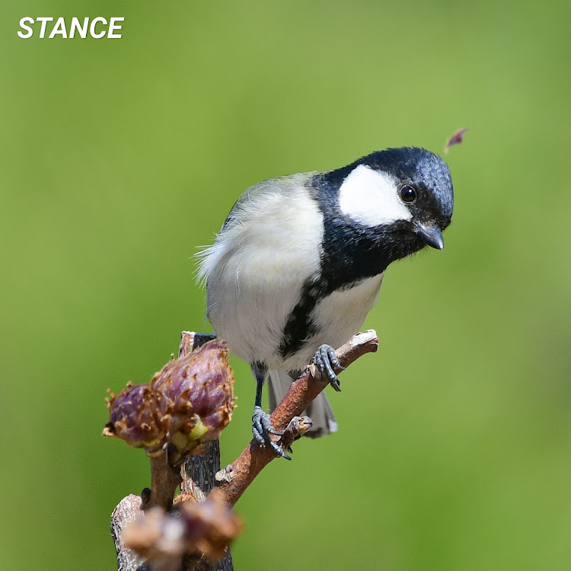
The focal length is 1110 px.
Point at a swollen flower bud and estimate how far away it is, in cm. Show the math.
Location: (177, 403)
Endpoints: (104, 435), (231, 371)
Size in pixels = √((231 − 104)² + (435 − 371)²) = 142 px
Physical size ≈ 3.6 cm
Distance from the camera = focal length × physical size ÷ size in pixels = 1110 × 3.6 ÷ 142 = 28.1 cm
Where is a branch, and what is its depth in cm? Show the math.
Location: (285, 416)
Endpoints: (218, 496), (370, 329)
Size in pixels = √((370 − 218)² + (496 − 329)²) = 226 px
Physical size ≈ 6.5 cm
Distance from the camera = focal length × physical size ÷ size in pixels = 1110 × 6.5 ÷ 226 = 31.9 cm
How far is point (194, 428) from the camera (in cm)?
28.1
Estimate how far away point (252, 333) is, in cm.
47.1
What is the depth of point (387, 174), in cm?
45.4
